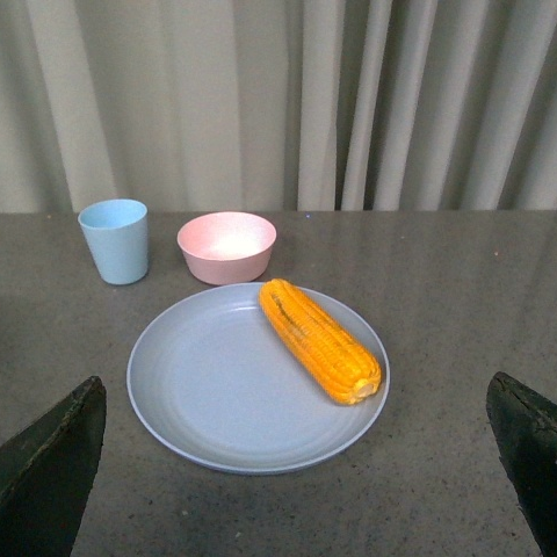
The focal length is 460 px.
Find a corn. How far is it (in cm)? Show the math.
Pixel: (320, 339)
Endpoints: (299, 360), (336, 321)
Apparent size = √((336 - 299)² + (360 - 321)²) = 54 px
Physical size ≈ 4.7 cm
Depth = focal length · physical size / apparent size = 460 · 4.7 / 54 = 40.0 cm
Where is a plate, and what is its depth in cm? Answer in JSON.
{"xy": [200, 396], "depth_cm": 40.0}
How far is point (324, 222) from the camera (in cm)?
69.7
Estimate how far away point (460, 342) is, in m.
0.465
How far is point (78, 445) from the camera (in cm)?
8.5
